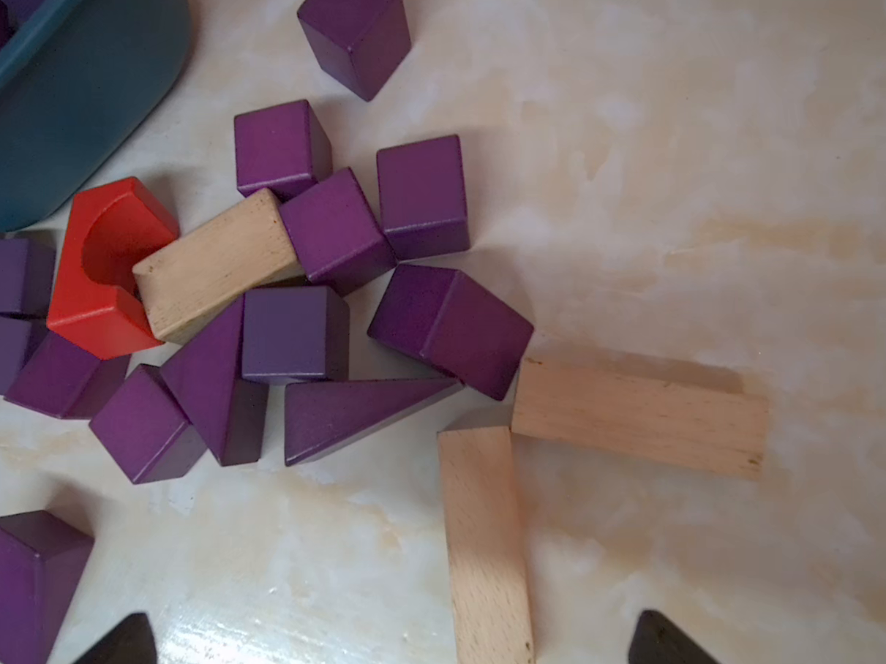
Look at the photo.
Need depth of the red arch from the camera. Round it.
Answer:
The red arch appears at a camera distance of 0.19m.
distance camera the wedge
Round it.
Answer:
The distance from the camera to the wedge comes out to 0.19m.
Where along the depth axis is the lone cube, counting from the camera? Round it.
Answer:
The lone cube is at a depth of 0.18m.
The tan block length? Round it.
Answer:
Taking its longest dimension, the tan block measures about 0.06m.
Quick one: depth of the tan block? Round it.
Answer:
In this image, the depth of the tan block is roughly 0.18m.
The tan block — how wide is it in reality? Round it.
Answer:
The physical width of the tan block comes out to 0.03m.
